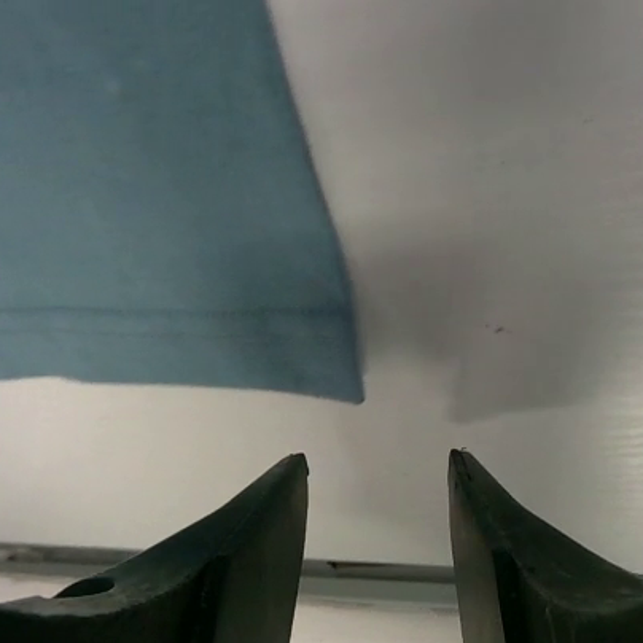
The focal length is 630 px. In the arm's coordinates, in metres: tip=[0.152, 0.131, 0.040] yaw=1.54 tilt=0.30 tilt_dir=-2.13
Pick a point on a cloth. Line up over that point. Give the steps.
Cloth: pixel (107, 215)
Where the gripper would land: (396, 418)
Gap right in the picture ≈ -0.064 m
Gap up in the picture ≈ 0.051 m
Picture right, in the arm's axes = (cos(yaw), sin(yaw)) = (cos(1.54), sin(1.54)) = (0.031, 1.000)
Picture up, in the arm's axes = (-sin(yaw), cos(yaw)) = (-1.000, 0.031)
Move = gap right · picture right + gap up · picture up = -0.064 · (0.031, 1.000) + 0.051 · (-1.000, 0.031) = (-0.053, -0.062) m
New position = tip + move = (0.152, 0.131) + (-0.053, -0.062) = (0.099, 0.069) m
Length of the move = √((-0.053)² + (-0.062)²) = 0.082 m
Lined up before moving (within 0.02 m)? 0.082 ≥ 0.02, so no
